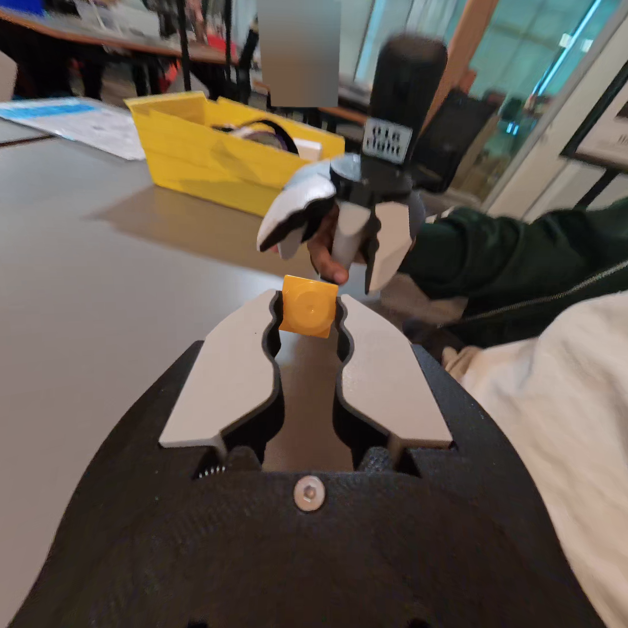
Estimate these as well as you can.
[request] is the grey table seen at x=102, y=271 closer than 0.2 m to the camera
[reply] No.
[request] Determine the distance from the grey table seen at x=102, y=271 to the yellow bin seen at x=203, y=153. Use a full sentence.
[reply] distance from the grey table seen at x=102, y=271 to the yellow bin seen at x=203, y=153 is roughly 0.213 m
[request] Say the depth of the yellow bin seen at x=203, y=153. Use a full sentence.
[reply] Measured from the camera, the yellow bin seen at x=203, y=153 is 0.361 m away.
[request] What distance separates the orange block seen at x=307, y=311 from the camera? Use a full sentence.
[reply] From the lens, the orange block seen at x=307, y=311 is about 0.129 m away.
